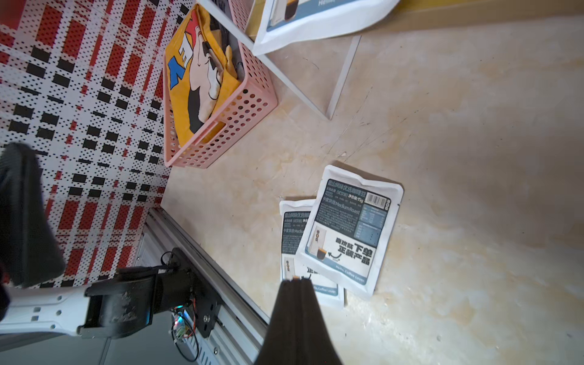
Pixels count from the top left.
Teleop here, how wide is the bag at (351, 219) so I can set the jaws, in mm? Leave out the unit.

97

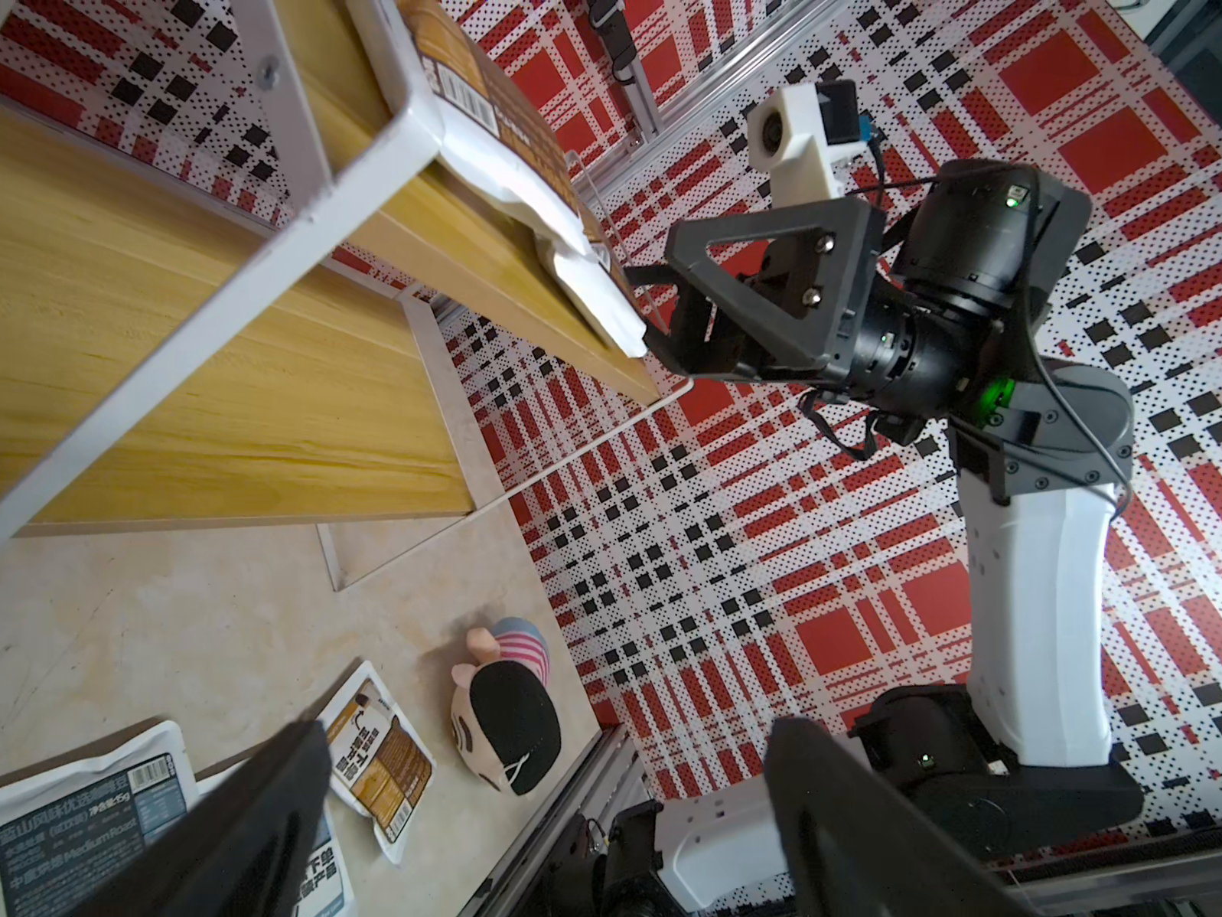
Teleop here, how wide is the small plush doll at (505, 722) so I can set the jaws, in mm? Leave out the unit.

95

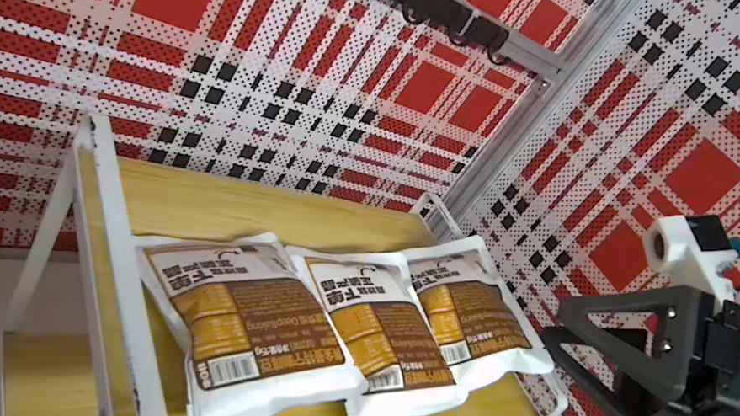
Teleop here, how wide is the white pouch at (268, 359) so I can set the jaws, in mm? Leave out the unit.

73

